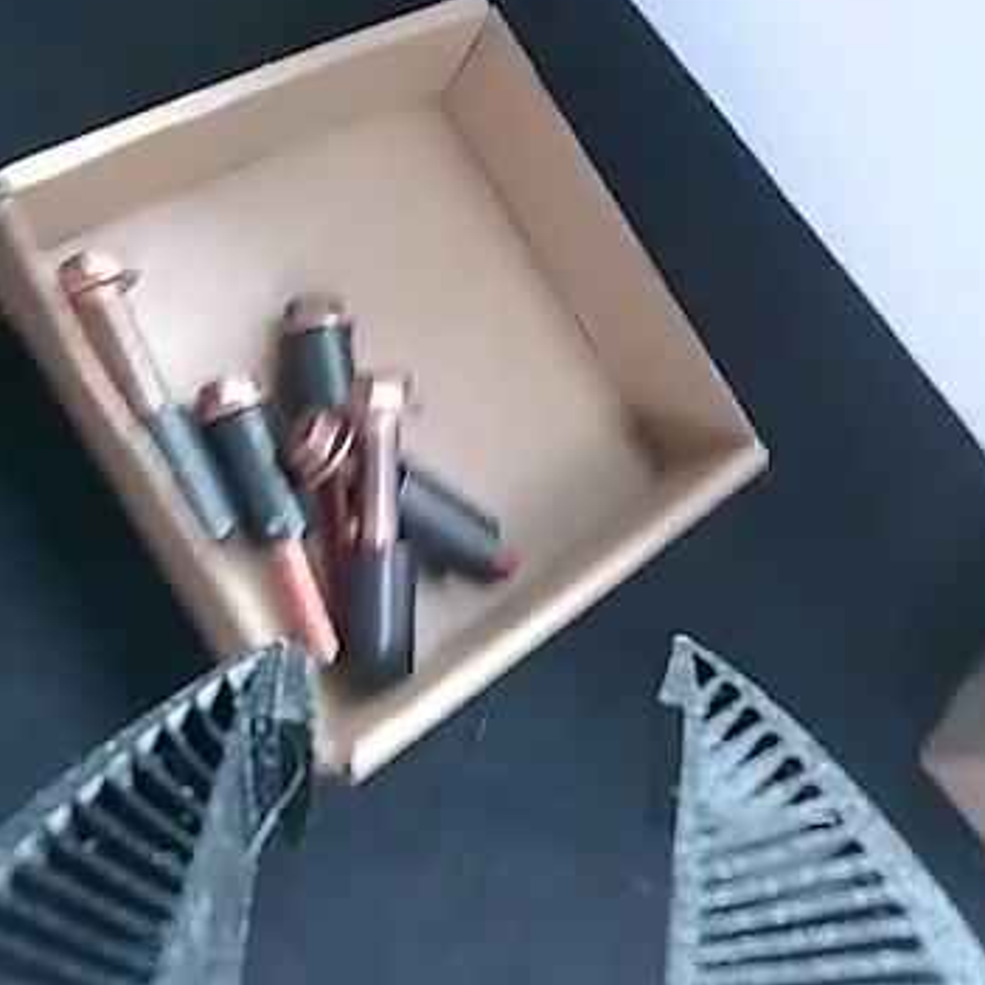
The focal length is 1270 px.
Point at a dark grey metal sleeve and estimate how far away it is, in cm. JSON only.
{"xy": [175, 430], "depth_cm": 32.6}
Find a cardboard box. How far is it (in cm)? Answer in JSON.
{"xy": [399, 169], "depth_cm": 39.1}
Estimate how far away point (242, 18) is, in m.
0.399
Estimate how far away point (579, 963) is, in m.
0.356
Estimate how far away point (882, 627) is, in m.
0.444
